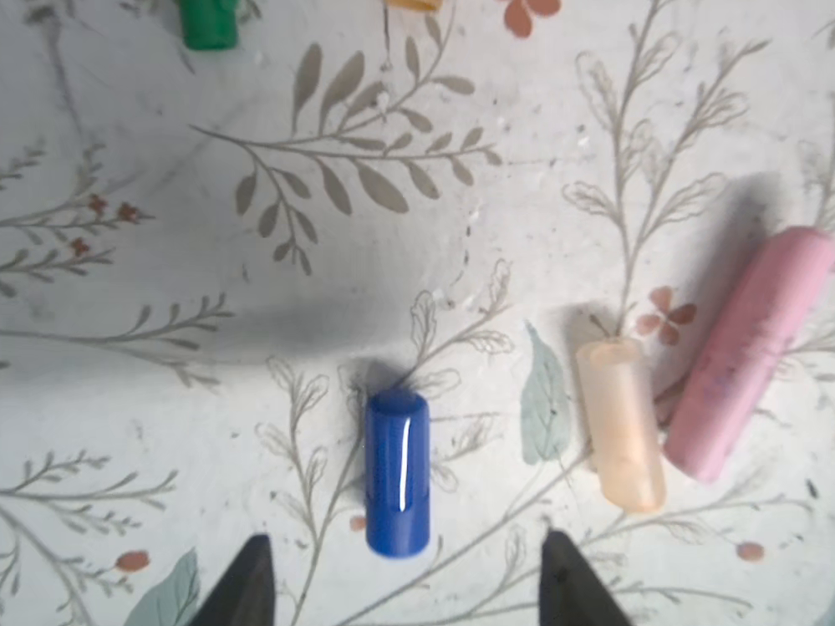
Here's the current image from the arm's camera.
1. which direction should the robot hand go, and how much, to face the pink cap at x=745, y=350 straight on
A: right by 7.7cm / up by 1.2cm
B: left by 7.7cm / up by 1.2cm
A: right by 7.7cm / up by 1.2cm
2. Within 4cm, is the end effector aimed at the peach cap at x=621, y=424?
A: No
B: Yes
A: No
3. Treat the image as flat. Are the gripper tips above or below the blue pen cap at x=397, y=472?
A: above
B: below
B: below
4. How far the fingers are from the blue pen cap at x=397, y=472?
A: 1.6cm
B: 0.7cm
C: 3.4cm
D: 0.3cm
C: 3.4cm
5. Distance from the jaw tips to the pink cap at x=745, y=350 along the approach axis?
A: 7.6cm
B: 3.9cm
B: 3.9cm
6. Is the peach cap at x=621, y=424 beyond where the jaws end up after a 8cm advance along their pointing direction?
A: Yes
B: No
B: No
